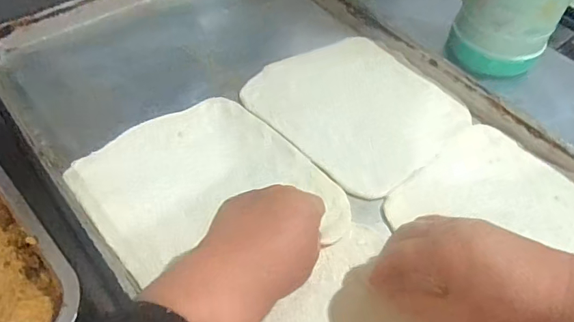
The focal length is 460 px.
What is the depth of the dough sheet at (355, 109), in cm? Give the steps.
Opposite edges: (269, 63), (407, 177)
Real size ≈ 19.0 cm
Apparent size = √((407 − 269)² + (177 − 63)²) = 179 px
Distance = focal length × real size / apparent size = 460 × 19.0 / 179 = 48.8 cm
